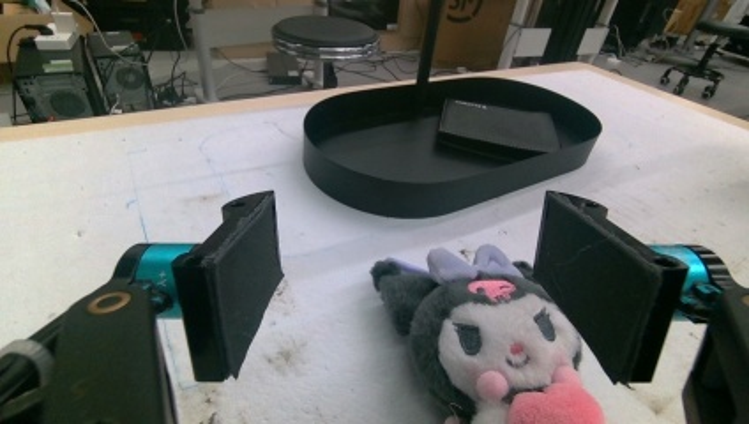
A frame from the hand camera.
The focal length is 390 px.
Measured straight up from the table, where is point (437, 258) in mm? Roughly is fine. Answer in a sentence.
Relative to the table, the height of point (437, 258) is 39 mm.
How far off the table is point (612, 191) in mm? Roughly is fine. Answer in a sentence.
Relative to the table, the height of point (612, 191) is 0 mm.
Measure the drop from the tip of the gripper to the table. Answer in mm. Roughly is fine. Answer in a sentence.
The fingertips are 91 mm off the table.
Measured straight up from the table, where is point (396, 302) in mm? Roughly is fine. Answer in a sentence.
Point (396, 302) is 25 mm above the table.
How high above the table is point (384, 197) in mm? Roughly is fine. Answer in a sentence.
Point (384, 197) is 17 mm above the table.
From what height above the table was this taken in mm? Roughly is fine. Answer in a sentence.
The camera is 166 mm above the table.
